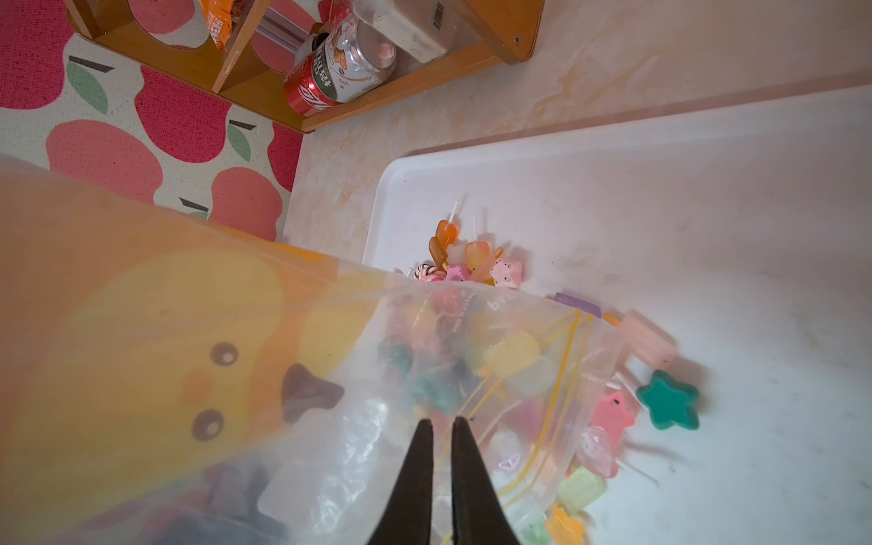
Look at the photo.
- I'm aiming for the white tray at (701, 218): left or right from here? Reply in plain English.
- For alignment with the white tray at (701, 218), the direction of travel is right.
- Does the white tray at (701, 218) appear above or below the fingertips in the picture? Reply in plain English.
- In the picture, the white tray at (701, 218) is above the fingertips.
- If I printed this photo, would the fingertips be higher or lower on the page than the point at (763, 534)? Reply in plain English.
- The fingertips are higher in the photo.
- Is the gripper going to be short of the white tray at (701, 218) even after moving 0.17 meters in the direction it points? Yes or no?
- no
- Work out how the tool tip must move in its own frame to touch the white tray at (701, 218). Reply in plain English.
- Using the gripper's own axes, the move from the fingertips to the white tray at (701, 218) is 0.126 meters to the right, 0.040 meters up and 0.079 meters forward.
